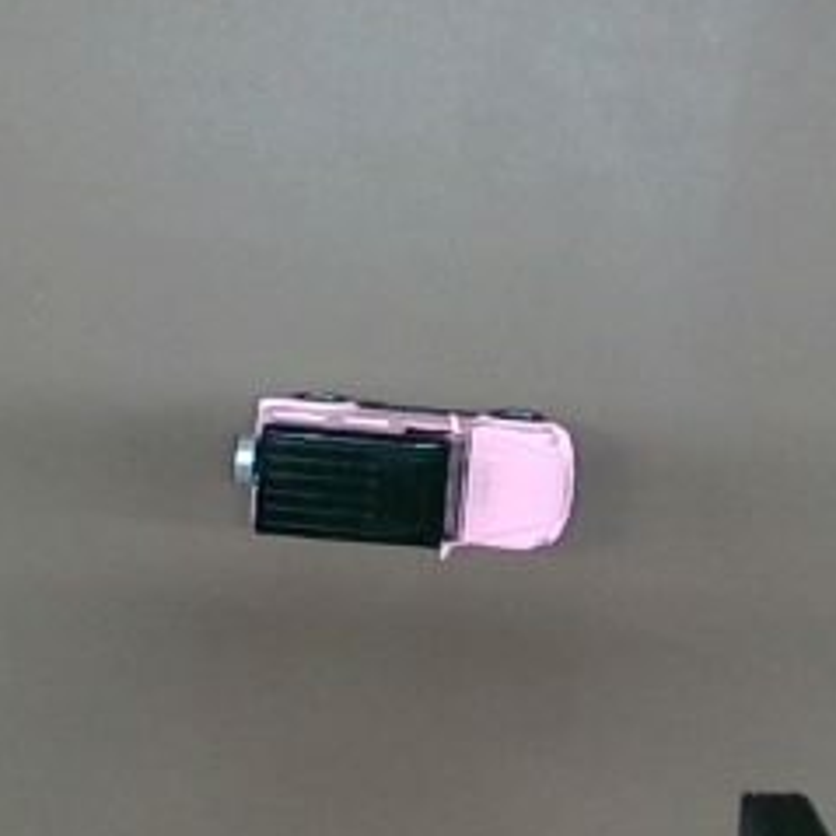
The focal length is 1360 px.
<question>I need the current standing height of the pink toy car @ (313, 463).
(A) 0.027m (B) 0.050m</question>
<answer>(B) 0.050m</answer>
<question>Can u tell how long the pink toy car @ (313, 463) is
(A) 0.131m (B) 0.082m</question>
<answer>(A) 0.131m</answer>
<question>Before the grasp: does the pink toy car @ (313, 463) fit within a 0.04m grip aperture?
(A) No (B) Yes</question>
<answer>(A) No</answer>
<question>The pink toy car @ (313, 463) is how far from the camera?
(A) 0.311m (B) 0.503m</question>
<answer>(B) 0.503m</answer>
